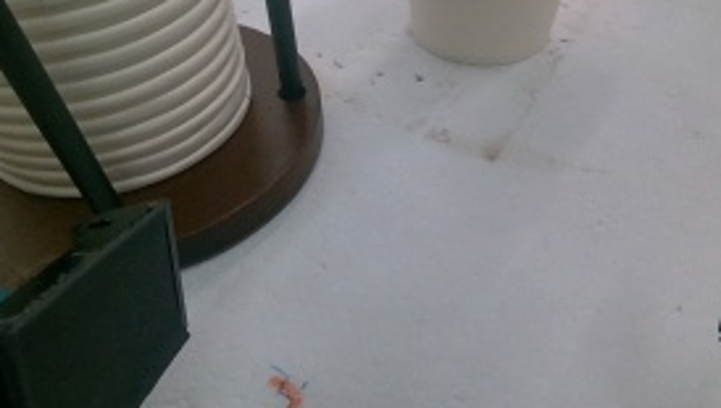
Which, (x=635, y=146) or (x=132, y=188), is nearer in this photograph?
(x=132, y=188)

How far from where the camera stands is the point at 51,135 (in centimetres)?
11.6

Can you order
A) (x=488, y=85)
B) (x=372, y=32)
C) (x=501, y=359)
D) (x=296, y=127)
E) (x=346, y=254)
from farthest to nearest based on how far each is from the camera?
(x=372, y=32) > (x=488, y=85) > (x=296, y=127) > (x=346, y=254) > (x=501, y=359)

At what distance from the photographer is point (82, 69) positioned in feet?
0.413

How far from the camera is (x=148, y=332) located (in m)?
0.082

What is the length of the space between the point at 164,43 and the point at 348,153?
2.42 inches

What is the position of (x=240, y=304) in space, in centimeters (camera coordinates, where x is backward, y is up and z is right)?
(-13.9, -2.4, -2.8)

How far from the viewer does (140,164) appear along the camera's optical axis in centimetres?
14.6

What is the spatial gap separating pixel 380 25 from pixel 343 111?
5.6 centimetres

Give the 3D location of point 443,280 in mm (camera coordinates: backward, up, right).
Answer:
(-141, -19, 21)

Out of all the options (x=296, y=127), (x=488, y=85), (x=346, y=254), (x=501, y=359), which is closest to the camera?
(x=501, y=359)

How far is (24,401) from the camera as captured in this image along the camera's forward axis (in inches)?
2.29

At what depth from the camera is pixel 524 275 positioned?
141 millimetres

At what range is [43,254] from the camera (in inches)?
5.51

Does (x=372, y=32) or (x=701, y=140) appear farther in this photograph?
(x=372, y=32)

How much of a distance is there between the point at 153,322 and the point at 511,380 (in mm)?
76

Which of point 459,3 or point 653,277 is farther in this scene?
point 459,3

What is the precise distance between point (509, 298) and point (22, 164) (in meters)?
0.123

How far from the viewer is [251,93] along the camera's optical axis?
0.576 ft

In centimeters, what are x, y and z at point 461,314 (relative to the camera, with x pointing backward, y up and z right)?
(-13.4, -2.6, 2.4)

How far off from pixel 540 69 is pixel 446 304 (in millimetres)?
106

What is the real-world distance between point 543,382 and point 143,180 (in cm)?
10.9

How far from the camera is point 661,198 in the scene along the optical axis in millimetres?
156
